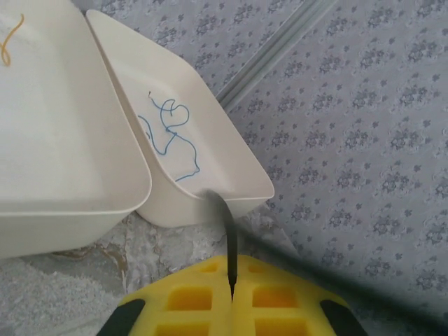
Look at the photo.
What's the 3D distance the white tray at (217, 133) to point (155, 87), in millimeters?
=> about 162 mm
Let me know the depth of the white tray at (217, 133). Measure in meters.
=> about 0.547 m
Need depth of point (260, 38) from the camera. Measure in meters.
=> about 0.656 m
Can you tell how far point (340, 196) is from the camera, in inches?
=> about 23.3 in
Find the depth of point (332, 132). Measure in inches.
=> about 24.1 in
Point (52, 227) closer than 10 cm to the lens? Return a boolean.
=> false
